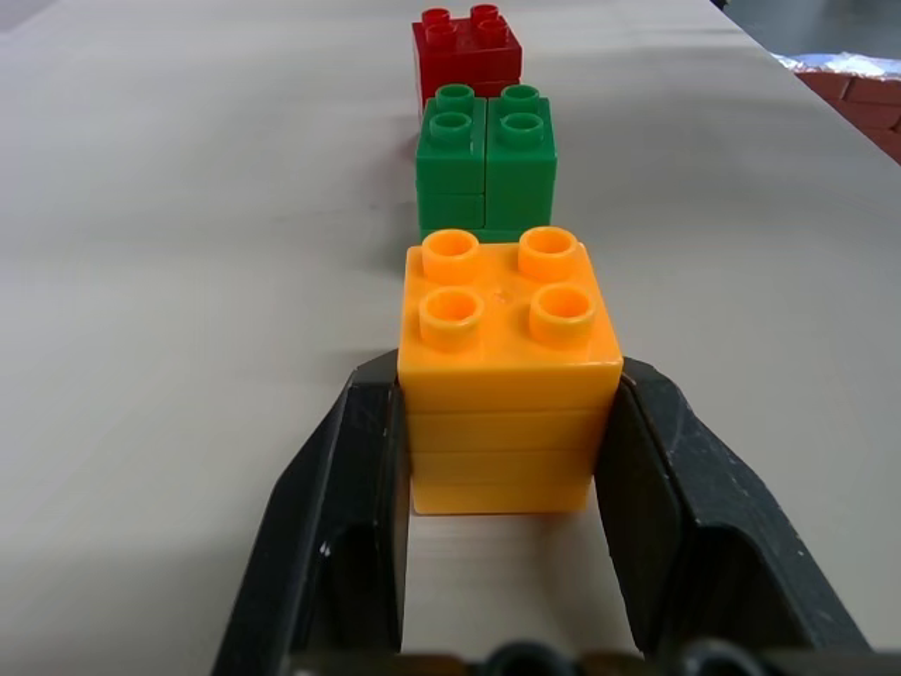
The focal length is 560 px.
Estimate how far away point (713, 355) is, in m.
0.11
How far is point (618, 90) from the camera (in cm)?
22.1
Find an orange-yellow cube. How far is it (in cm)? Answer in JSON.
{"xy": [506, 352], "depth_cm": 7.9}
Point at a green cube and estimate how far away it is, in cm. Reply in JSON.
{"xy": [484, 164], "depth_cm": 11.0}
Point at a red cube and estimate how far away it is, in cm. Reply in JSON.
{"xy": [466, 49], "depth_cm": 16.0}
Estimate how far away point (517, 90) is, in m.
0.13
